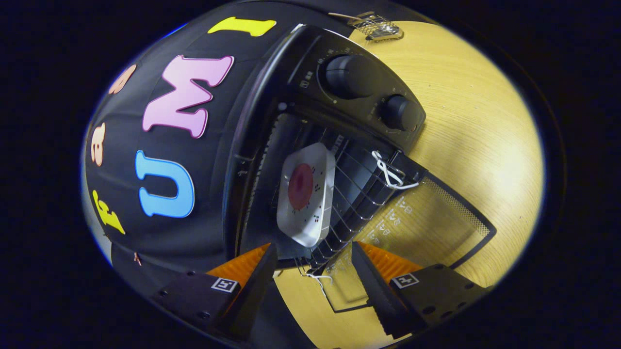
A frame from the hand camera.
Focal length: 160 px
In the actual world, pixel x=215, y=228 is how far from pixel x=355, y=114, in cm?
My estimate is 76.1 centimeters.
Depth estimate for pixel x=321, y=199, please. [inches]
7.8 inches.
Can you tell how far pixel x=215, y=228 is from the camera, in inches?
Roughly 23.7 inches.
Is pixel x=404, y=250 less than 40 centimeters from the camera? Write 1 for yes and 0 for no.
1
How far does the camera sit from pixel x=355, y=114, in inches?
Roughly 4.2 inches.
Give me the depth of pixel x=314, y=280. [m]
Maybe 0.308 meters.
